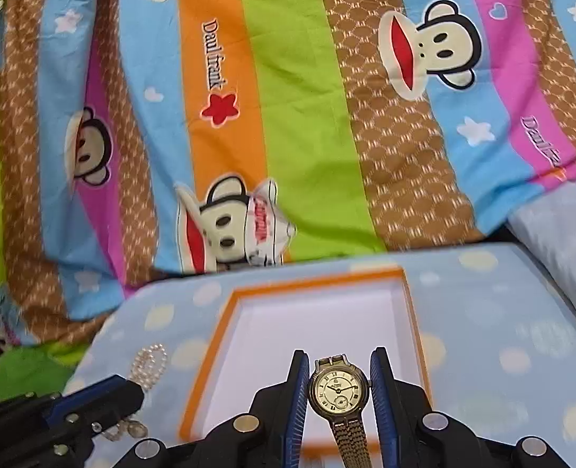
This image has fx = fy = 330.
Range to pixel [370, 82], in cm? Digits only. 50.0
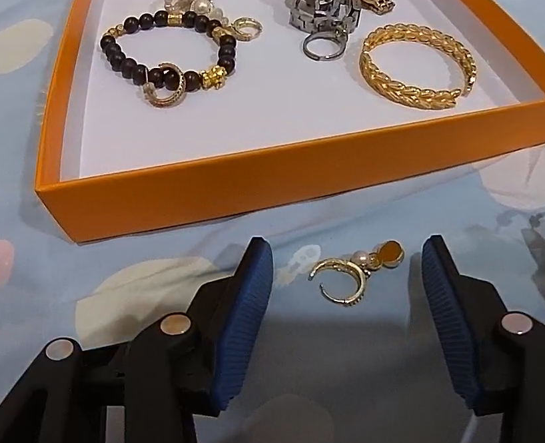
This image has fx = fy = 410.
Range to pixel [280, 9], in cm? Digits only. 20.1
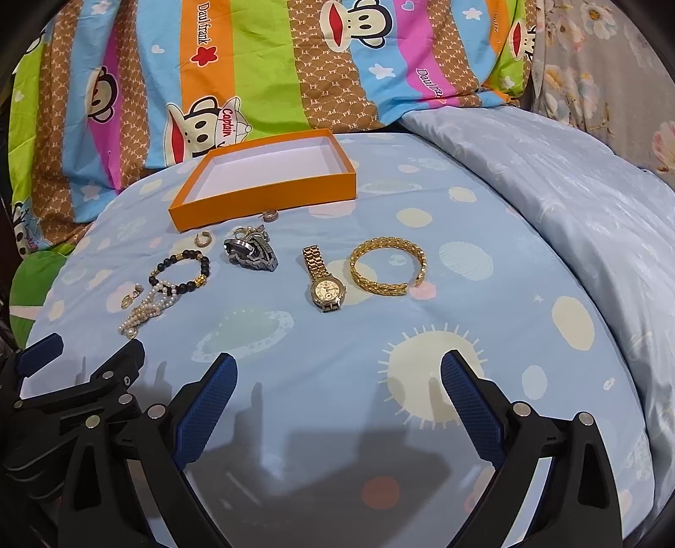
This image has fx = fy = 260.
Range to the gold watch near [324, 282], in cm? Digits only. 18.3
